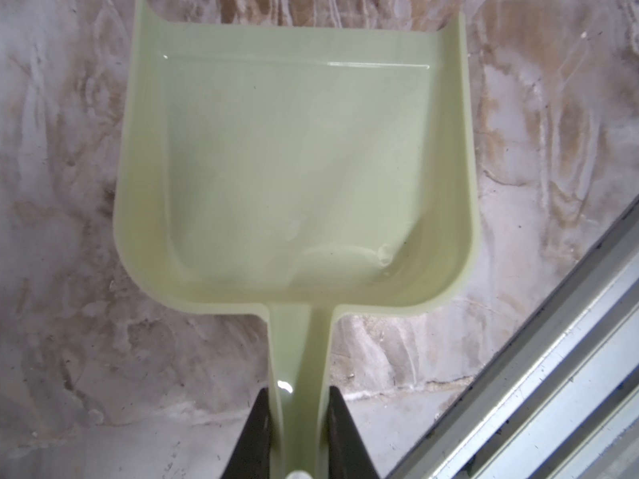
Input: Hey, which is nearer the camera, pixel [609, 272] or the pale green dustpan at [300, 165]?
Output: the pale green dustpan at [300, 165]
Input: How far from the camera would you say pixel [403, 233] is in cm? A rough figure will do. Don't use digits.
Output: twelve centimetres
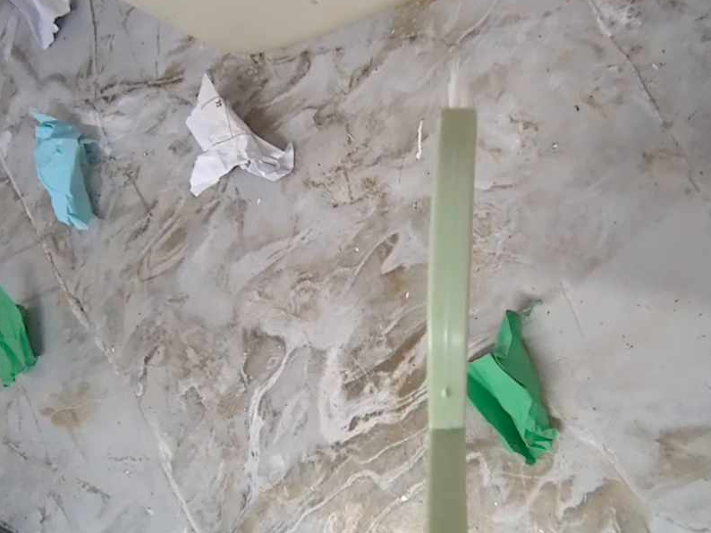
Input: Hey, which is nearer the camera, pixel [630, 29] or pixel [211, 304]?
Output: pixel [630, 29]
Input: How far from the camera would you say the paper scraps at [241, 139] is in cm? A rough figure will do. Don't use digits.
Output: thirty-seven centimetres
